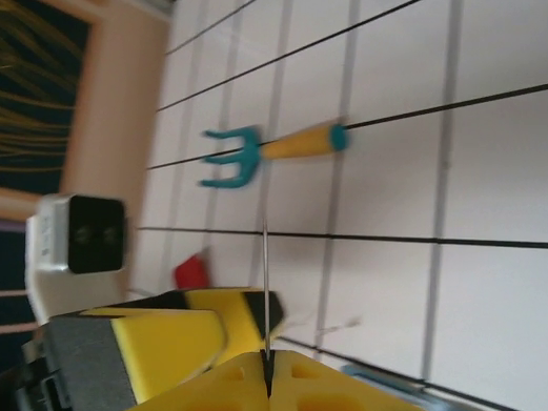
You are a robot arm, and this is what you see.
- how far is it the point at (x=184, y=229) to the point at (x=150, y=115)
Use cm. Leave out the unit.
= 27
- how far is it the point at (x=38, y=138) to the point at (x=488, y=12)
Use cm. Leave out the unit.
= 63
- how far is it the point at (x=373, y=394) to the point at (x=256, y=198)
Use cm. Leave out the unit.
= 40
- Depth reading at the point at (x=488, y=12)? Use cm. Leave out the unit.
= 31
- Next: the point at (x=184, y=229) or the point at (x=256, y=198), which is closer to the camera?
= point at (x=256, y=198)
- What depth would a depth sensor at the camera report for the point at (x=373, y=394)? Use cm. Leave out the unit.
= 7
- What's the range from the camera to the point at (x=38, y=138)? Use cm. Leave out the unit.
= 65
